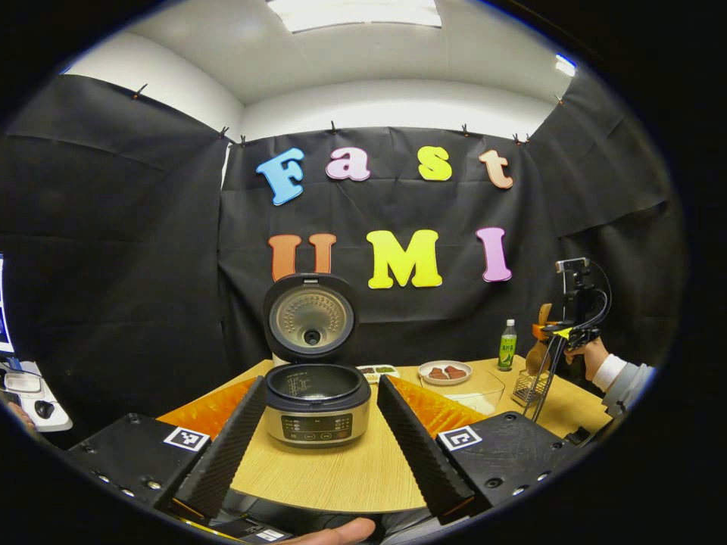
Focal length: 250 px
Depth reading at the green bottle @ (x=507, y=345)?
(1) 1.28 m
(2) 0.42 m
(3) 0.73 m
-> 3
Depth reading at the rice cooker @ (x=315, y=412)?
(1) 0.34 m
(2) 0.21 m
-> 1
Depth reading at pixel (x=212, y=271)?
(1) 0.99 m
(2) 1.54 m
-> 1
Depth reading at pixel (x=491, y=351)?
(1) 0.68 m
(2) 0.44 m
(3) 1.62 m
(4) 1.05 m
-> 4
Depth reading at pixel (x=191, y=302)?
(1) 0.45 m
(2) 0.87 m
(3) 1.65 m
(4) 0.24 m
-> 2
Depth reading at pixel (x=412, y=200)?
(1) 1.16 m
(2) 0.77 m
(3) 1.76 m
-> 1
